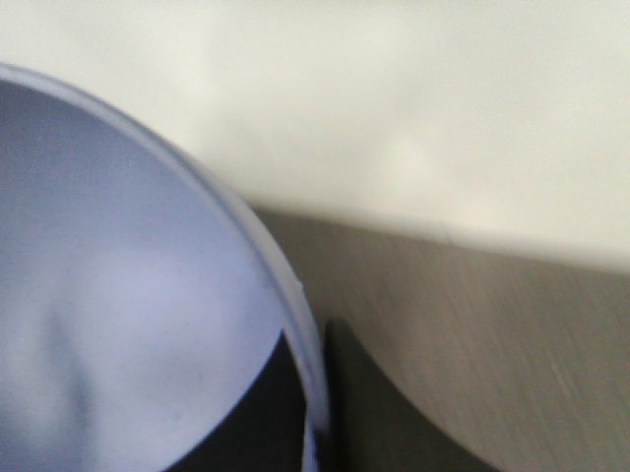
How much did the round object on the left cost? I can't tell its price from a photo.
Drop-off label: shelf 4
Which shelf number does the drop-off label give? The label gives shelf 4.
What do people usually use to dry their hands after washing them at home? A towel.
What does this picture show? A blurry close-up shows a smooth, pale blue-purple round object with a curved rim on the left, a dark shape at the bottom, and a brownish-grey area below a whitish one behind them.
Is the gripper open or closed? I can't tell for sure.
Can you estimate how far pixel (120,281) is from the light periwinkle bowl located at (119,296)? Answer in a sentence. Between the light periwinkle bowl located at (119,296) and pixel (120,281), the distance is 5 millimeters.
